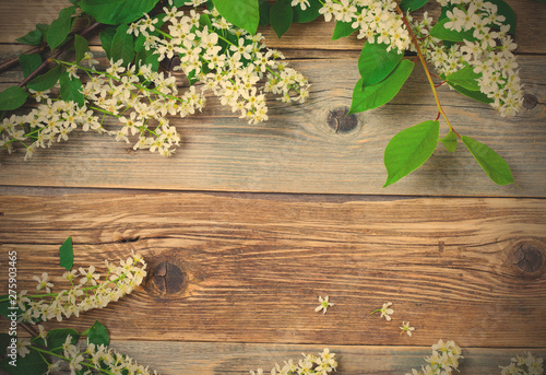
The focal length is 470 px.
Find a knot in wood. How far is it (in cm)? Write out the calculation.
Position in the image: (167, 278)
Opposite edges: (150, 272), (182, 282)
Size in the image = √((182 − 150)² + (282 − 272)²) = 34 px
Real size ≈ 2.7 cm
Depth = focal length × real size ÷ size in the image = 470 × 2.7 ÷ 34 = 37.3 cm
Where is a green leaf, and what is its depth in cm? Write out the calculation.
Position in the image: (410, 150)
Opposite edges: (383, 186), (437, 121)
Size in the image = √((437 − 383)² + (186 − 121)²) = 85 px
Real size ≈ 5.7 cm
Depth = focal length × real size ÷ size in the image = 470 × 5.7 ÷ 85 = 31.5 cm
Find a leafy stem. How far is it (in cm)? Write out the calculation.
Position in the image: (426, 69)
Opposite edges: (398, 4), (459, 137)
Size in the image = √((459 − 398)² + (137 − 4)²) = 146 px
Real size ≈ 10.3 cm
Depth = focal length × real size ÷ size in the image = 470 × 10.3 ÷ 146 = 33.2 cm
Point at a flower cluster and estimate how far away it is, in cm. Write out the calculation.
Position in the image: (81, 291)
Opposite edges: (22, 311), (144, 270)
Size in the image = √((144 − 22)² + (311 − 270)²) = 129 px
Real size ≈ 9.6 cm
Depth = focal length × real size ÷ size in the image = 470 × 9.6 ÷ 129 = 35.0 cm
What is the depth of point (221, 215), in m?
0.365
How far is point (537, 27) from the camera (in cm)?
35.9
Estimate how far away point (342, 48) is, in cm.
36.2
